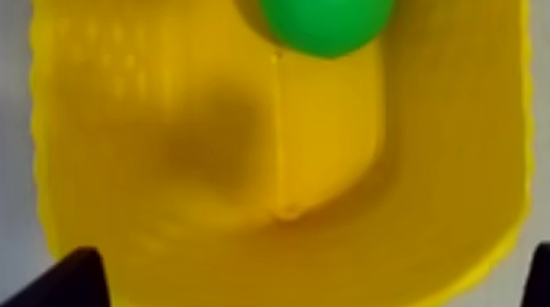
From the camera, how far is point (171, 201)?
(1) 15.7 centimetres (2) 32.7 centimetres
(2) 32.7 centimetres
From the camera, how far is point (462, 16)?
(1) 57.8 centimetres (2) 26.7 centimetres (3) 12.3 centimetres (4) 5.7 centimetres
(2) 26.7 centimetres
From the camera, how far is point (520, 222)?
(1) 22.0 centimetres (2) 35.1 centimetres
(1) 22.0 centimetres
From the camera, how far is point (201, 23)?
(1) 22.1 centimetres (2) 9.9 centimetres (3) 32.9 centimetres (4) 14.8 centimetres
(3) 32.9 centimetres
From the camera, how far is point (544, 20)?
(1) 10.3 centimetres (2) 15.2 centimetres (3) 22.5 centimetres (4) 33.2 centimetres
(4) 33.2 centimetres
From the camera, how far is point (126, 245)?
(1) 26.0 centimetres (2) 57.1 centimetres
(1) 26.0 centimetres
